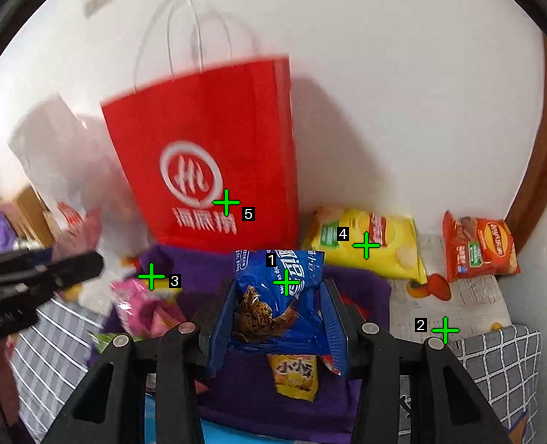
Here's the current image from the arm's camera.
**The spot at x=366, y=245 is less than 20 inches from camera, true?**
Yes

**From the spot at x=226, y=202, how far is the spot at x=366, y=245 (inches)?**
Straight line: 7.6 inches.

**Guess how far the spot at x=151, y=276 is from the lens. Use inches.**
Somewhere near 11.7 inches.

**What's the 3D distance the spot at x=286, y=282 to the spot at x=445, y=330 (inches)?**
10.5 inches or so.

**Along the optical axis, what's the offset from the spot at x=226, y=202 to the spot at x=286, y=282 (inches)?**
That's about -5.8 inches.

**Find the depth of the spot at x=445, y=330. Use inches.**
Depth: 8.2 inches.

